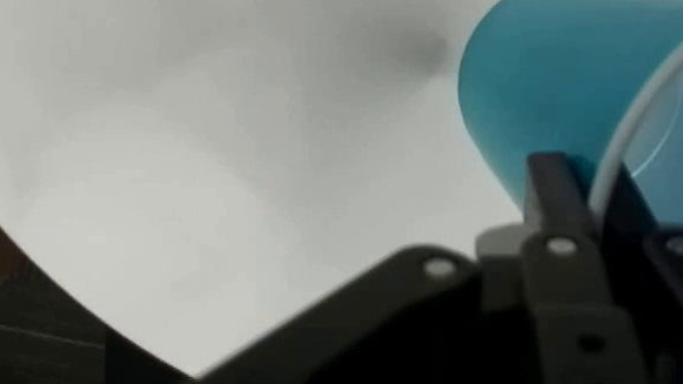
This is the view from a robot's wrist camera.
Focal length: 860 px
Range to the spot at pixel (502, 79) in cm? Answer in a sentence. The camera is 22.7 cm from the spot at pixel (502, 79).
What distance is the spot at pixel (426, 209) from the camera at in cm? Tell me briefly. Approximately 42.1 cm.
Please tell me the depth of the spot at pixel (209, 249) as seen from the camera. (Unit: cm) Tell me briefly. Roughly 42.8 cm from the viewpoint.
